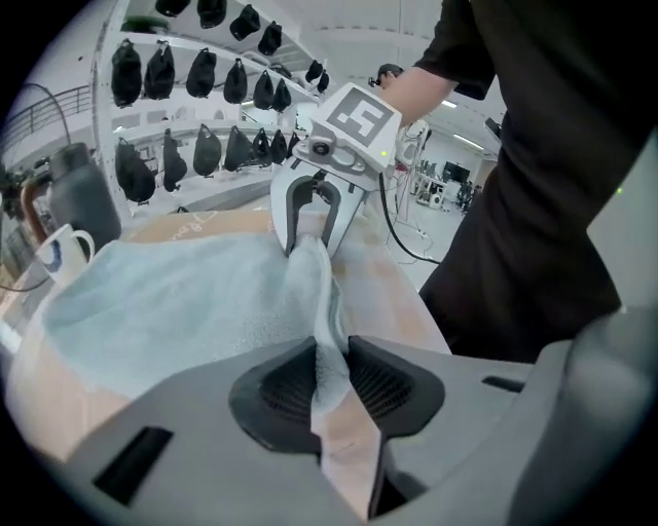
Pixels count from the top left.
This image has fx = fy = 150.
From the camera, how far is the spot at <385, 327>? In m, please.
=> 0.138 m
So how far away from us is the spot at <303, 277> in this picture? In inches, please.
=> 5.8 in
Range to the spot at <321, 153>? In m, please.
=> 0.148 m
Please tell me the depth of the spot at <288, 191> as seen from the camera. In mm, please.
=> 163 mm
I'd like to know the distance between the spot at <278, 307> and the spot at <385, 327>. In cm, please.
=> 10.2 cm
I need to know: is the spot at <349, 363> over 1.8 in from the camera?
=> yep
